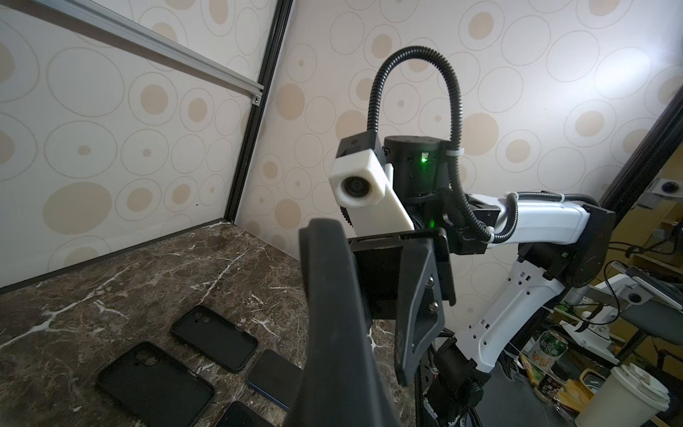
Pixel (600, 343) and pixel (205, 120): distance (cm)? 172.1 centimetres.
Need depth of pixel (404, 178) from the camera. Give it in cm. 24.4 centimetres.
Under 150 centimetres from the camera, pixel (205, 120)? Yes.
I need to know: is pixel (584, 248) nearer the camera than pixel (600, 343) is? Yes.
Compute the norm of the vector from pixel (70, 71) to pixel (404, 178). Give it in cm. 54.2 centimetres.
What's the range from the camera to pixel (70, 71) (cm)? 38.0 centimetres.
